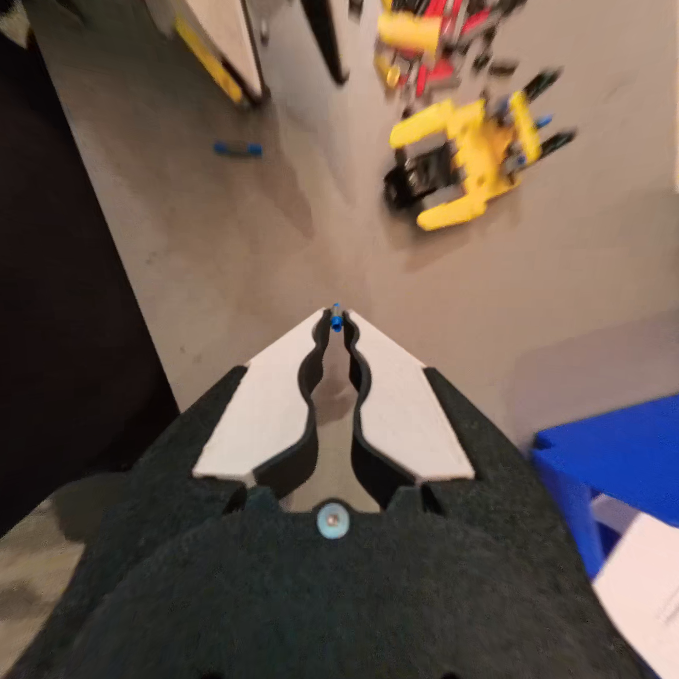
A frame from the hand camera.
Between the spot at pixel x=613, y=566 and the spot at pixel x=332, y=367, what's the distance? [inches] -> 9.0 in
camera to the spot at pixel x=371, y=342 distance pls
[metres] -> 0.108 m
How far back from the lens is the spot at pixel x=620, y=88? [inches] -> 7.3 in
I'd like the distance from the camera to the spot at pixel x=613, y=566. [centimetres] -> 18.8 cm
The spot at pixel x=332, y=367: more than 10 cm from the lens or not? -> yes
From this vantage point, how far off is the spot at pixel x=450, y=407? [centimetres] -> 8.0 cm
